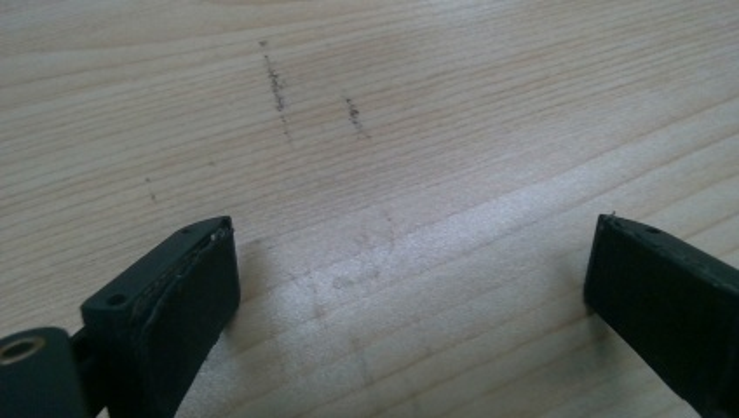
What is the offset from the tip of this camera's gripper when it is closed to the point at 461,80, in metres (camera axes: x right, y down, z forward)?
(0.020, -0.049, 0.008)

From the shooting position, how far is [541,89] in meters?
0.120

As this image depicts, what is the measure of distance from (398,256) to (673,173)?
8.4 cm

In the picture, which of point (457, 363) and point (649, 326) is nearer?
point (649, 326)

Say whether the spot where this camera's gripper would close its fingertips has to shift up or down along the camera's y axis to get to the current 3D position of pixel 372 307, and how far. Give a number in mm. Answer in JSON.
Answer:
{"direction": "down", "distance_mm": 18}

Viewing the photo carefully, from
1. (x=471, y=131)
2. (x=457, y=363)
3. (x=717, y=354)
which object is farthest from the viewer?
(x=471, y=131)

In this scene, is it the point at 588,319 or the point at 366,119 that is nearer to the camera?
the point at 588,319

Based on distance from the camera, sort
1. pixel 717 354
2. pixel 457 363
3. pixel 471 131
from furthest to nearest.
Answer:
1. pixel 471 131
2. pixel 457 363
3. pixel 717 354

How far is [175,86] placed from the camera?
12.4cm

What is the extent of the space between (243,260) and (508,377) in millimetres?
74

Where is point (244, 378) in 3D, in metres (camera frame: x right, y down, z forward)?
(-0.031, 0.042, 0.093)

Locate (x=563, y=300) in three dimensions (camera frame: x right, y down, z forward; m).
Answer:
(0.050, 0.024, 0.097)

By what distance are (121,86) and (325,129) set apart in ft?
0.232

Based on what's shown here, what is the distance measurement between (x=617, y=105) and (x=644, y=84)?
0.042ft

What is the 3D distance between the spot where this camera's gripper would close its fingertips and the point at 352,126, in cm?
3.6

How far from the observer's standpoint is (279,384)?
0.092m

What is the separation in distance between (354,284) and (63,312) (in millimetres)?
78

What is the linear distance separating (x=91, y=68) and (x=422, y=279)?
0.426 ft

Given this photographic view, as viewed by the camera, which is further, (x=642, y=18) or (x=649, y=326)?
(x=642, y=18)

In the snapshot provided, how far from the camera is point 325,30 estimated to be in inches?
5.12

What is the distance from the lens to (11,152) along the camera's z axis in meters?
0.116

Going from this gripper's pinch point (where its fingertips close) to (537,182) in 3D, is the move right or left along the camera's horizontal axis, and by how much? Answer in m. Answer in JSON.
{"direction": "right", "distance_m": 0.039}

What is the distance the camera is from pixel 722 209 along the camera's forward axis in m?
0.104

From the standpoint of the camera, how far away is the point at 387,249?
0.338ft

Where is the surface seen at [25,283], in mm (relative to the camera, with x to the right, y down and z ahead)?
(-94, 20, 102)

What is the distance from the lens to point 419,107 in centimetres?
11.9

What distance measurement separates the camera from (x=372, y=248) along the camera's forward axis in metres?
0.103
